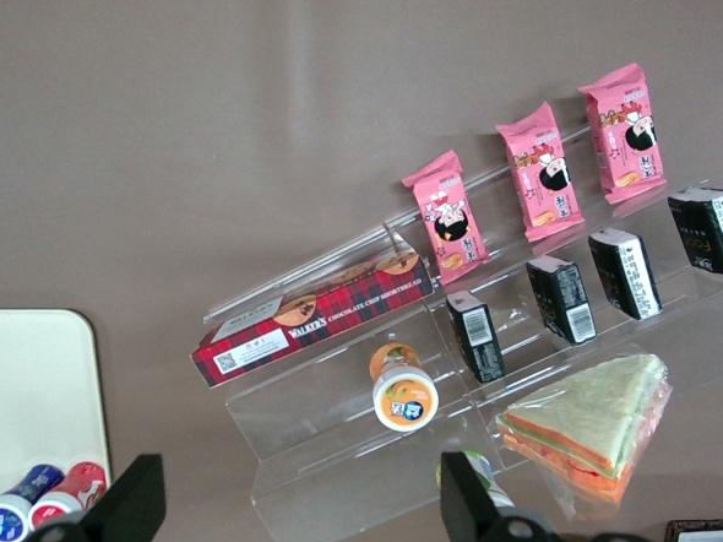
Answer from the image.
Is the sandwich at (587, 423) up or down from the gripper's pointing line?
down
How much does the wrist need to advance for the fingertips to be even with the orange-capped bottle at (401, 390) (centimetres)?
about 23.8 centimetres
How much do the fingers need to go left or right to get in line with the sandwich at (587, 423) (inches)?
right: 7.8 inches
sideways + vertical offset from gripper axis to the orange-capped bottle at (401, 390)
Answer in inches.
right: 2.5 inches, down: 2.3 inches
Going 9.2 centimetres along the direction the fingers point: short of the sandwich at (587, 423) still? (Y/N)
Y
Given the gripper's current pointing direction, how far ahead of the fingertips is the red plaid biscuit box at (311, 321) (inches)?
about 11.6 inches
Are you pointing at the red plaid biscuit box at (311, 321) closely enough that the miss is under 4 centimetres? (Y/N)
Y
